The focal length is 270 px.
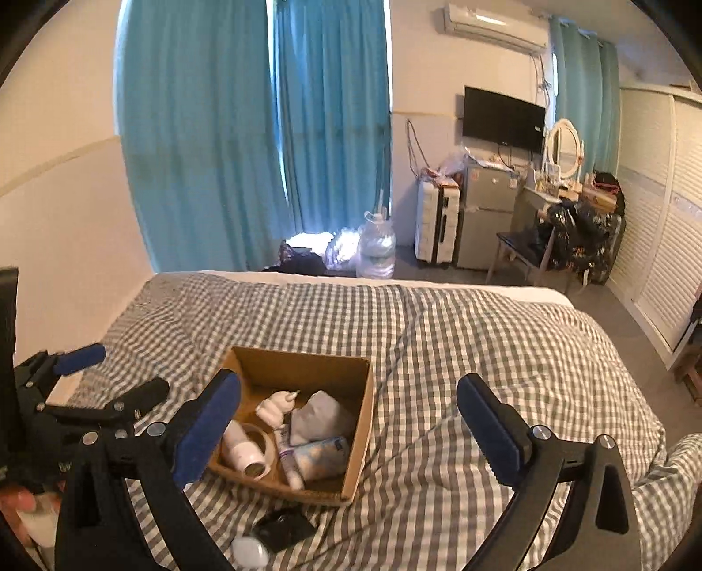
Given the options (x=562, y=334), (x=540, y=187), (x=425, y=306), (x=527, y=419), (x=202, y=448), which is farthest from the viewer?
(x=540, y=187)

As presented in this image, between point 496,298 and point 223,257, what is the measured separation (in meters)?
1.433

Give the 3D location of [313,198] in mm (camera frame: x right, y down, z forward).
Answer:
(-333, -783, 2344)

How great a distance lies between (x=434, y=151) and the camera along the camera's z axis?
76.33 inches

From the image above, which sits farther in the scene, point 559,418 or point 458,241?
point 458,241

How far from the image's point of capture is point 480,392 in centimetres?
8.6

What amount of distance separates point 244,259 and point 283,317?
129.6cm

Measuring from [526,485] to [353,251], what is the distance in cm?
201.4

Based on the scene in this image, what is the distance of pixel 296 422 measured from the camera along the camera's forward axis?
350mm

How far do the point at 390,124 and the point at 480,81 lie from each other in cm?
87.1

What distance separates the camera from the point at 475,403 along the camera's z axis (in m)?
0.085

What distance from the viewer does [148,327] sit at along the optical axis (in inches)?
19.35

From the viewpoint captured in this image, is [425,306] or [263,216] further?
[263,216]

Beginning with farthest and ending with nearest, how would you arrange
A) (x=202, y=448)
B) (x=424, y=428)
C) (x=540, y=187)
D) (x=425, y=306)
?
(x=540, y=187) → (x=425, y=306) → (x=424, y=428) → (x=202, y=448)

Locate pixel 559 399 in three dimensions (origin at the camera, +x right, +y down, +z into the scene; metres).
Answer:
(0.304, 0.162, 0.283)

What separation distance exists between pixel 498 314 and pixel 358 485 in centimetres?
38.2

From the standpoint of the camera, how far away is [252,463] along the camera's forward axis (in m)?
0.273

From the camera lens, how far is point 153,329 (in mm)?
492

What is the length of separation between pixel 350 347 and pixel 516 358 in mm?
291

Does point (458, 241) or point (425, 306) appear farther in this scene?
point (458, 241)

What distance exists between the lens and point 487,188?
5.478 ft

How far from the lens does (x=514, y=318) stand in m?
0.437

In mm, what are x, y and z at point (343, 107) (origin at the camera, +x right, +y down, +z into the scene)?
(-62, -1457, 1883)
